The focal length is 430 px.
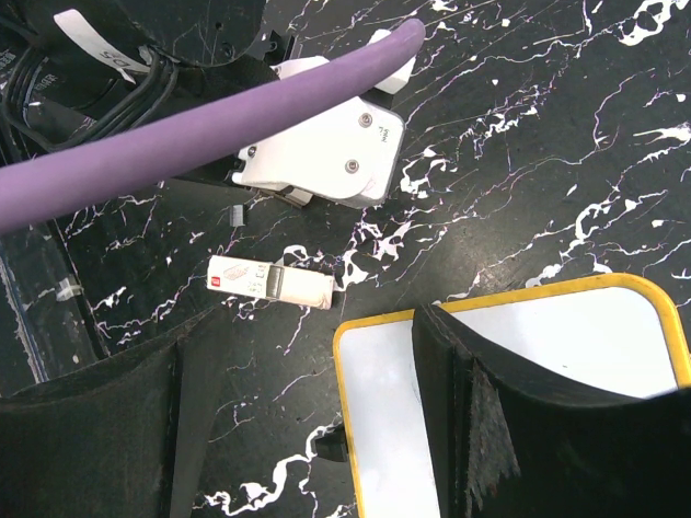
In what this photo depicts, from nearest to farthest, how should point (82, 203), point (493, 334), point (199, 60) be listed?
point (82, 203) < point (199, 60) < point (493, 334)

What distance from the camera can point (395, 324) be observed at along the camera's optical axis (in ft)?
0.90

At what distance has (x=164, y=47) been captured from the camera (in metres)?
0.11

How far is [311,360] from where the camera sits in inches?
13.70

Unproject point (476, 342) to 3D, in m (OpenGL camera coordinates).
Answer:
(0.031, -0.020, -0.103)

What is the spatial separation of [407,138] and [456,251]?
0.325ft

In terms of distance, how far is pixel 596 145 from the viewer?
31.1cm

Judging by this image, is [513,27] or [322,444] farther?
[513,27]

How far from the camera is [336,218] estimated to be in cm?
35.6

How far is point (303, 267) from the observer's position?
1.175 feet

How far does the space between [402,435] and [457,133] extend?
226mm

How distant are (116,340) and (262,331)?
0.15 metres

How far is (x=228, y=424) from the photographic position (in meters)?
0.36

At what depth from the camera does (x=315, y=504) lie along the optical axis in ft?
1.10

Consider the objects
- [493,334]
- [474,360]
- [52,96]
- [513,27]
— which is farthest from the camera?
[513,27]

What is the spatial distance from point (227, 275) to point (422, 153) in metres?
0.19

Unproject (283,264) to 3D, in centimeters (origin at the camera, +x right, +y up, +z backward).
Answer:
(-5.3, -0.5, -36.4)

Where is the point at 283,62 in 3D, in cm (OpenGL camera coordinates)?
(-2.9, 9.1, -20.0)

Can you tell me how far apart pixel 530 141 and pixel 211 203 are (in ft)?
0.89

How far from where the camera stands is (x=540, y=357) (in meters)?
0.20

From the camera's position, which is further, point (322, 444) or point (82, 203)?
point (322, 444)

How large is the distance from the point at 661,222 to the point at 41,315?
1.799 ft

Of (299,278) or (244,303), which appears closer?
(299,278)
